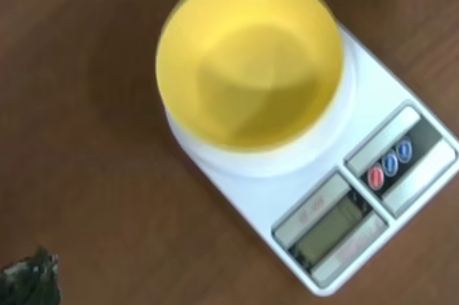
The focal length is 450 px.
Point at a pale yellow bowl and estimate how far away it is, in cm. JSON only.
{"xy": [250, 50], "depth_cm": 32.7}
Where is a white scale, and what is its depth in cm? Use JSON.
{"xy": [327, 194], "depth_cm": 32.4}
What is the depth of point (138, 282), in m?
0.344
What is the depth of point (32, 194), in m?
0.365
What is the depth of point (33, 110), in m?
0.379
